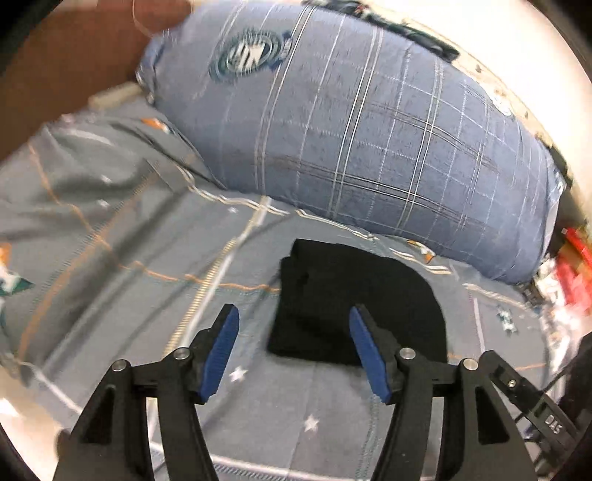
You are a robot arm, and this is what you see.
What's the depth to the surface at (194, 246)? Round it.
29 cm
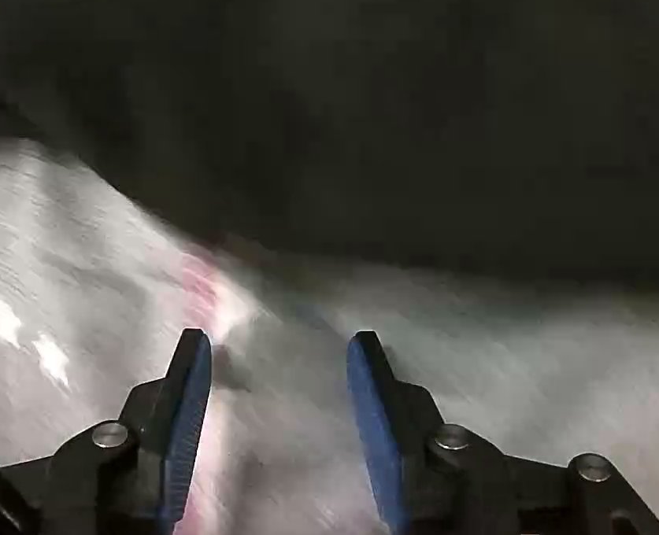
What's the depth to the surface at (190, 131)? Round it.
14 cm
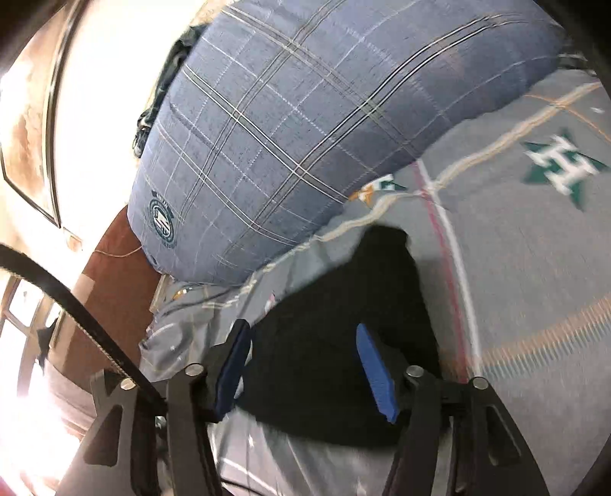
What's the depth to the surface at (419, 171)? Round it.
27 cm
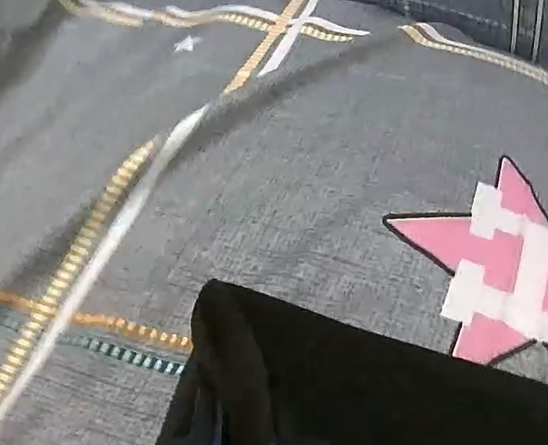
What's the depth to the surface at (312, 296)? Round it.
15 cm
